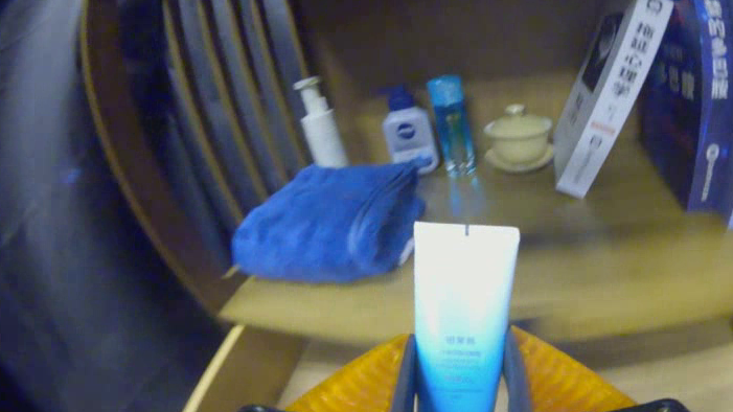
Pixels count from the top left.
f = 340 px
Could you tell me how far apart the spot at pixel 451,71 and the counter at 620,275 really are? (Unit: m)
about 0.392m

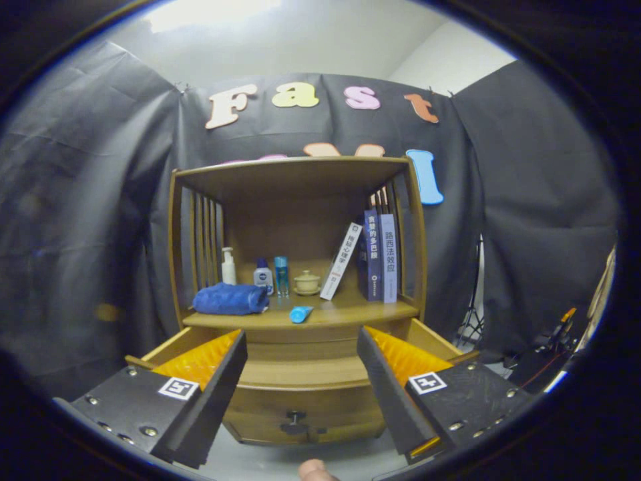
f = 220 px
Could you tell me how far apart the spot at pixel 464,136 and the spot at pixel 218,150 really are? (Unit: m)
about 1.396m

